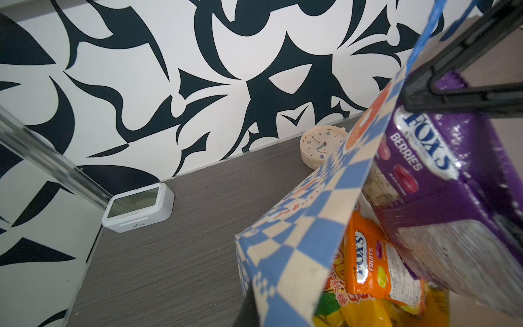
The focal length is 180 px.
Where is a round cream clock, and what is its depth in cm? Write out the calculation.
Pixel: (322, 145)
Edge pixels: (302, 161), (333, 125)
Size in pixels = sqrt((333 - 302)^2 + (161 - 125)^2) = 48 px
Real size: about 12.9 cm
Depth = focal length * real size / size in pixels = 180 * 12.9 / 48 = 48.4 cm
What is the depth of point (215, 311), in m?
0.29
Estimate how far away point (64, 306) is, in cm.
38.6
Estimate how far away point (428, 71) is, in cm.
9.6
